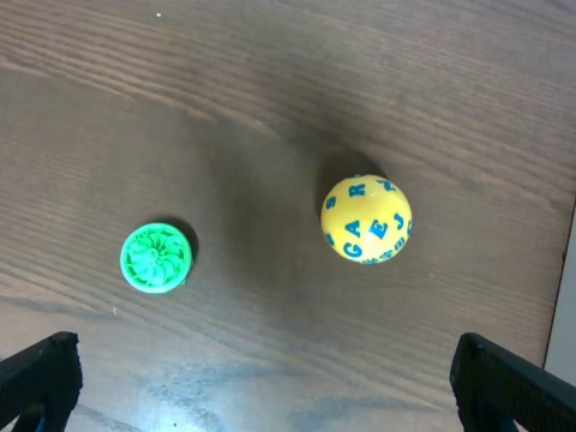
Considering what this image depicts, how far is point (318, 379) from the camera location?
29.6 centimetres

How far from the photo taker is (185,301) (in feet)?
0.978

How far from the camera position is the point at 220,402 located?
0.283 metres

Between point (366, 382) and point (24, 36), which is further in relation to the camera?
point (24, 36)

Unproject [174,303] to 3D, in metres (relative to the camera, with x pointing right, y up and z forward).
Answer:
(-0.088, -0.068, 0.297)

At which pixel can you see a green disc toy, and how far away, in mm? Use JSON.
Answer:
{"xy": [159, 257], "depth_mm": 281}

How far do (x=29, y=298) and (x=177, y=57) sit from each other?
24.0cm

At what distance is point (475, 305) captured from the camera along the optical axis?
1.061 feet

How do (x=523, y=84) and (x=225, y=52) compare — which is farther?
(x=523, y=84)

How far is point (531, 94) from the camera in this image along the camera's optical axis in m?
0.380

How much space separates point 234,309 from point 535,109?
0.329 metres

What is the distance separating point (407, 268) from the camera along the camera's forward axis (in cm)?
32.5

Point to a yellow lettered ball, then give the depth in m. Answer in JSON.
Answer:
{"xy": [366, 219], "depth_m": 0.265}

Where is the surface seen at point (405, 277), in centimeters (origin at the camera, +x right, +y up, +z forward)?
(9.4, -5.0, 32.3)

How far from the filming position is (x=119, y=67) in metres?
0.342

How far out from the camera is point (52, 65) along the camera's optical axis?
0.335 meters

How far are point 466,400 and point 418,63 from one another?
34.9cm

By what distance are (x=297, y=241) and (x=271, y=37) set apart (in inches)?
7.71

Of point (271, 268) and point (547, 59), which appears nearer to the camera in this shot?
point (271, 268)
